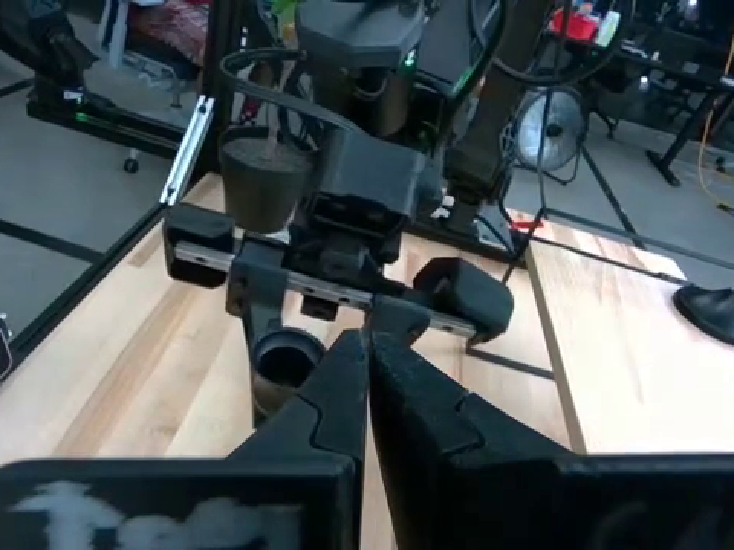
- Say the depth of the spot at x=54, y=237. Tell me briefly.
- Estimated at 1.69 metres.
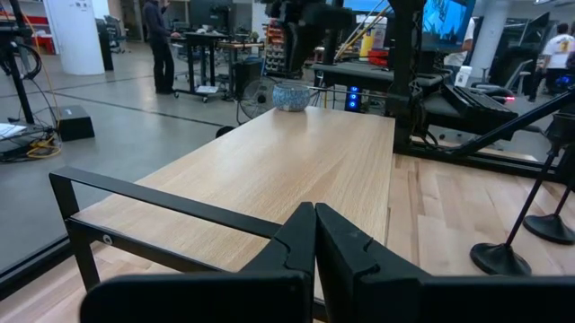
- Say the depth of the spot at x=67, y=135. Tell me briefly.
- Estimated at 2.53 metres.
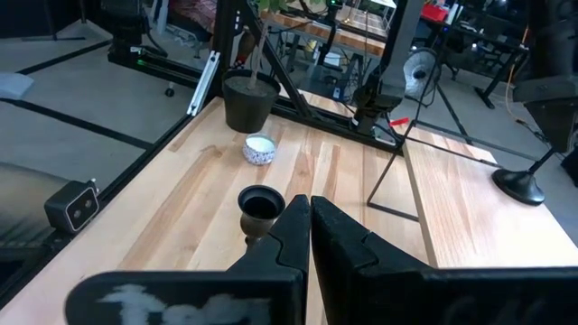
- Say the depth of the spot at x=373, y=241. Tell me briefly.
- Estimated at 0.07 metres.
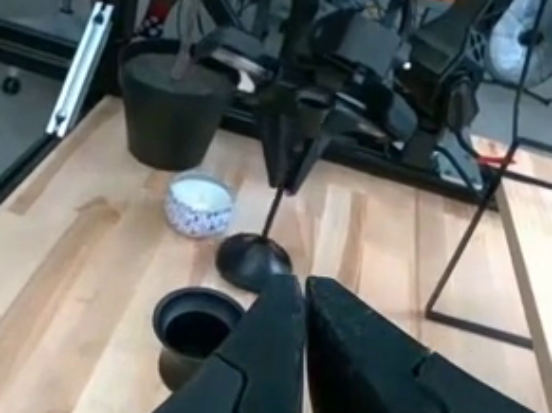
- Say the depth of the spot at x=257, y=184. Tell me briefly.
- Estimated at 0.64 metres.
